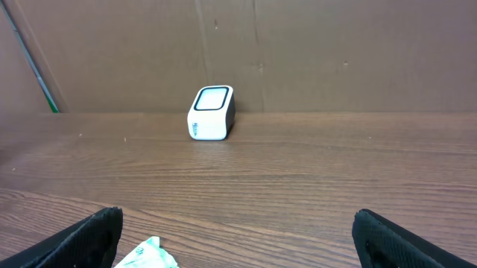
How far away is the white barcode scanner from the hand's fingertips? Give it in cm. A rough figure will do. Just the number.
43
